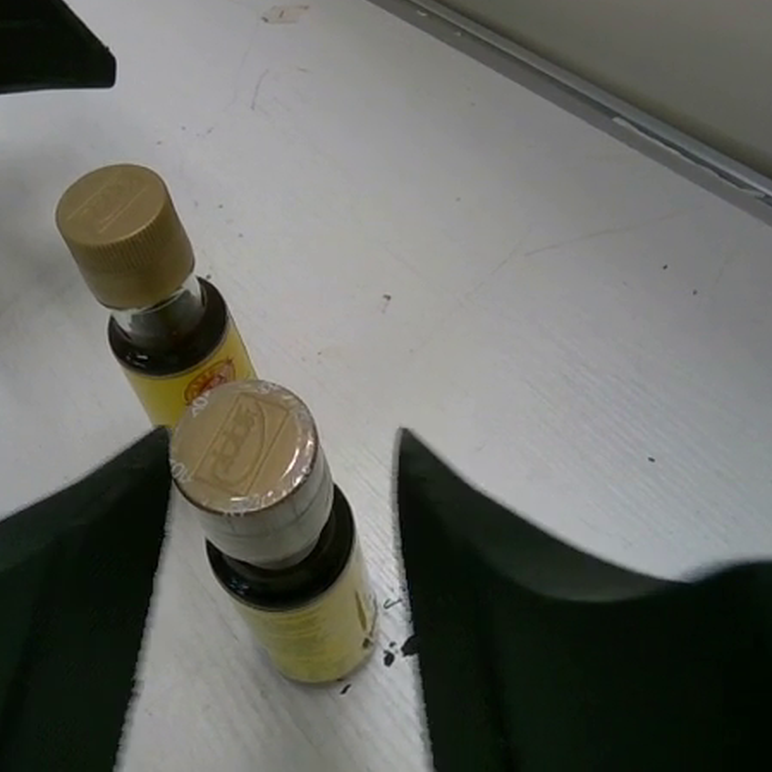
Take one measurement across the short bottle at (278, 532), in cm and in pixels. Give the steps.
Actual size ≈ 3.5 cm
Edge pixels: (210, 561), (348, 504)
Size in pixels = √((348 - 210)² + (561 - 504)²) = 149 px
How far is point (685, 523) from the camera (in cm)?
25.6
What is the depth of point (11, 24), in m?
0.240
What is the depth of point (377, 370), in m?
0.307
